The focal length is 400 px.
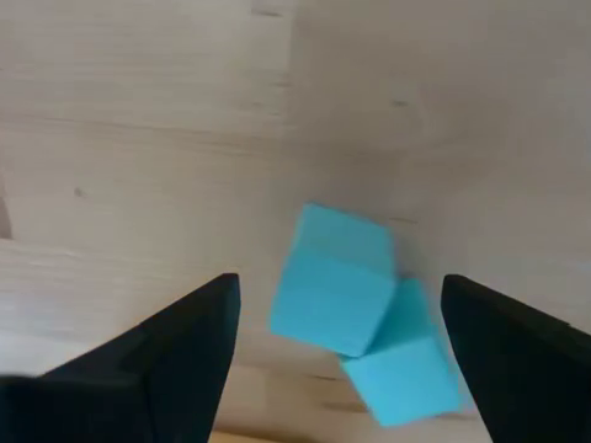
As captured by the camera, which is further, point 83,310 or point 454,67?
point 83,310

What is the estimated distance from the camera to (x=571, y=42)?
0.10 m

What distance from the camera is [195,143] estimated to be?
0.405ft

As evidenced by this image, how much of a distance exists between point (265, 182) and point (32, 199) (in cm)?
8.3

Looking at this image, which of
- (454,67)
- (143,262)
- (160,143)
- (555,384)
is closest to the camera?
(555,384)

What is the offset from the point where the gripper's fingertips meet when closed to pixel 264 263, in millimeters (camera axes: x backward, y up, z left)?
(-30, 3, 25)

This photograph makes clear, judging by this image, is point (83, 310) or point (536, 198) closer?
point (536, 198)

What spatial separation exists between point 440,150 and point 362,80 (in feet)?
0.10

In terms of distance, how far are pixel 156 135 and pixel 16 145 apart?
4.9 centimetres

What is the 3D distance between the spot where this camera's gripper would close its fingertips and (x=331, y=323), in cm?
1.3

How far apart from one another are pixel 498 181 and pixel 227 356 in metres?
0.09

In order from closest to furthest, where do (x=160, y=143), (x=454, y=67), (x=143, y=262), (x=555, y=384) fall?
(x=555, y=384) → (x=454, y=67) → (x=160, y=143) → (x=143, y=262)

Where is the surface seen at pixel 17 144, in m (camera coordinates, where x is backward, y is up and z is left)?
(-0.132, 0.025, 0.091)

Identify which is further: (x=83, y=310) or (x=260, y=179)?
(x=83, y=310)

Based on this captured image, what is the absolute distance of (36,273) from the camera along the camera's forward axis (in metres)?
0.15

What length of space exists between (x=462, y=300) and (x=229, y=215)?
76 millimetres

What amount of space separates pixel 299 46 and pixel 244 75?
18 mm

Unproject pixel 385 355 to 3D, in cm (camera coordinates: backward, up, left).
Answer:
(-10.4, -3.5, -2.4)

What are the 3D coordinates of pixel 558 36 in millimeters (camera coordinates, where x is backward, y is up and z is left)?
(-98, 47, -67)

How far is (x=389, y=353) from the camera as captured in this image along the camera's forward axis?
0.10m

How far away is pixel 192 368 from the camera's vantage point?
7.1 centimetres

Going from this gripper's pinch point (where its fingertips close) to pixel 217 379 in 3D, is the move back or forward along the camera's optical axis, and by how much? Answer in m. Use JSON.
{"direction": "back", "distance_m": 0.025}

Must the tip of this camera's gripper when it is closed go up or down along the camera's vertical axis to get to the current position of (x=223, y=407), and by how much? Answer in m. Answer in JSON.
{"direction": "down", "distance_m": 0.062}

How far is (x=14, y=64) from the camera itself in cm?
12.0

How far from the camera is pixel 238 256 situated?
13.9cm

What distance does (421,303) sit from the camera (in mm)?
116

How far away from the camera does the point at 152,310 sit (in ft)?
0.51
